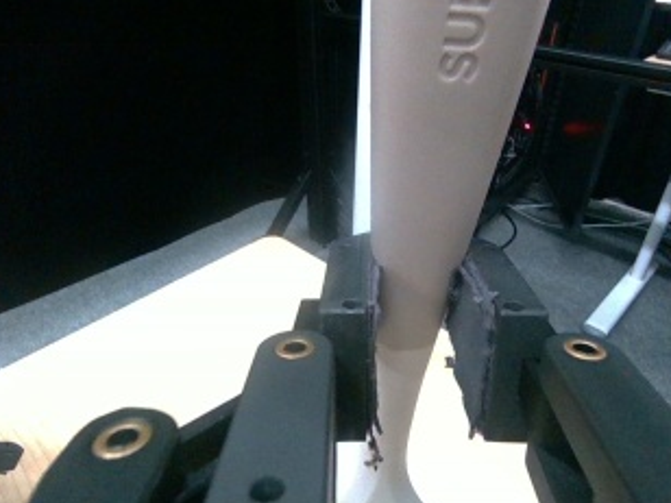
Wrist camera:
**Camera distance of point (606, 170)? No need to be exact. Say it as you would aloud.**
One hundred eighty-two centimetres.

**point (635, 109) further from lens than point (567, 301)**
Yes.

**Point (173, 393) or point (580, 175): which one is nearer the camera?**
Point (173, 393).

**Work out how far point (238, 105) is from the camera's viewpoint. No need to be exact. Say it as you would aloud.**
One hundred fifty-three centimetres.

